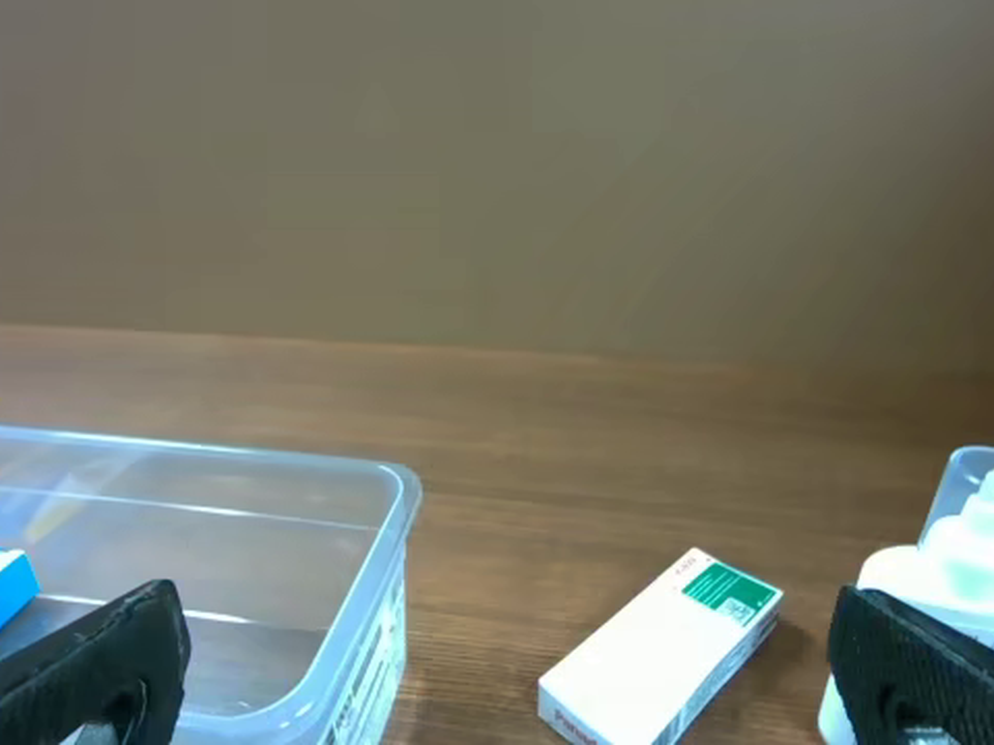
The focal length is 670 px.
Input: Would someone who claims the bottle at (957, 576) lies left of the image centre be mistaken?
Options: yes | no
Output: yes
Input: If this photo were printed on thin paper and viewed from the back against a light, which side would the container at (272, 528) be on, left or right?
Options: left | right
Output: right
